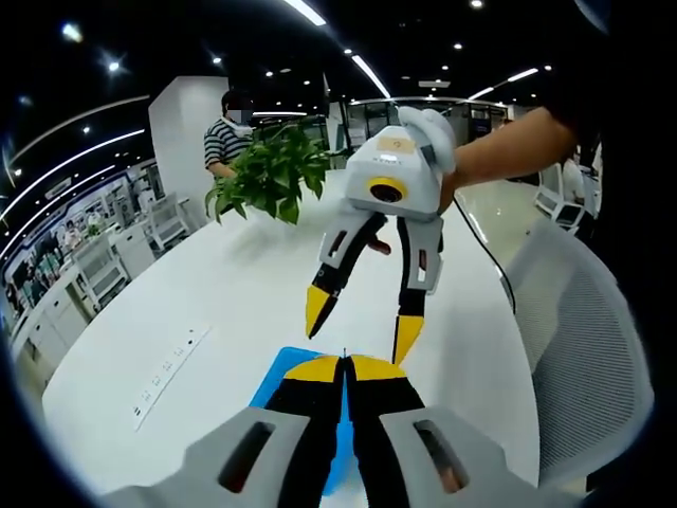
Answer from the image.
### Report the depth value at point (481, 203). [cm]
288.7cm

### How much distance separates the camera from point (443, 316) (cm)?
34.2cm

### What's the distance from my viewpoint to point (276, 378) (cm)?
24.3cm

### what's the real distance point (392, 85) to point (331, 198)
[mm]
4991mm

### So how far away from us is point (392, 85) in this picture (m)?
4.076m

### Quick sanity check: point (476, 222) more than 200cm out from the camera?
yep

